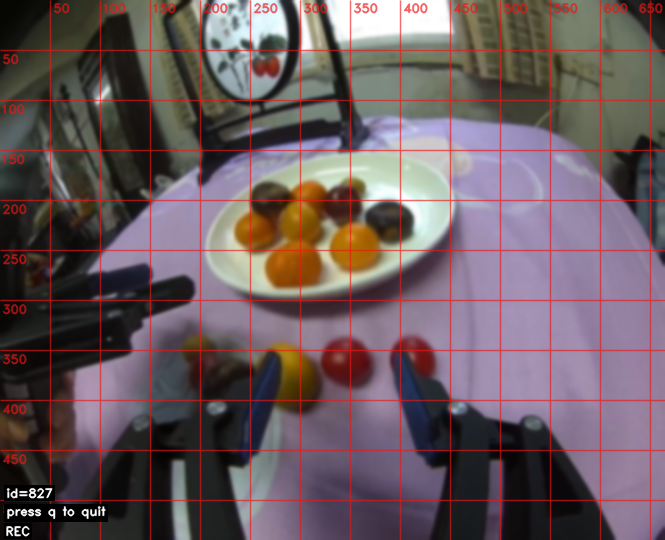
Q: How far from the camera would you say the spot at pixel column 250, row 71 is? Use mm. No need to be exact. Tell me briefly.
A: Maybe 391 millimeters.
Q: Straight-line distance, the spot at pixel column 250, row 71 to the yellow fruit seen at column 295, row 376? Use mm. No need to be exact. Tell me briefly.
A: Looks like 526 millimeters.
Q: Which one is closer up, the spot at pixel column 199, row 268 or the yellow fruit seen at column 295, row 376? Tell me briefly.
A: The yellow fruit seen at column 295, row 376.
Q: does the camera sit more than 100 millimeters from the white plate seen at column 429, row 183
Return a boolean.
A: true
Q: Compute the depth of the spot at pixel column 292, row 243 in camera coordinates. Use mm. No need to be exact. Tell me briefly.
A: 203 millimeters or so.
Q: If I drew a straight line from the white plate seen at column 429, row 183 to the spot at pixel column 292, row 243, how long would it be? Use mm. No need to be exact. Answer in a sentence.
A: I'd say 165 millimeters.
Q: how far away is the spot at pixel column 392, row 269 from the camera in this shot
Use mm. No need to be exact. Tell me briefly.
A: About 173 millimeters.
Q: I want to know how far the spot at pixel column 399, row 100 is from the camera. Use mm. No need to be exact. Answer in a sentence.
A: It's about 876 millimeters away.
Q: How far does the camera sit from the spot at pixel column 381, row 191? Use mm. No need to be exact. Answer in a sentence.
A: I'd estimate 303 millimeters.
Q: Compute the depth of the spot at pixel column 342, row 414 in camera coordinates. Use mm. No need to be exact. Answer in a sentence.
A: The depth is 144 millimeters.
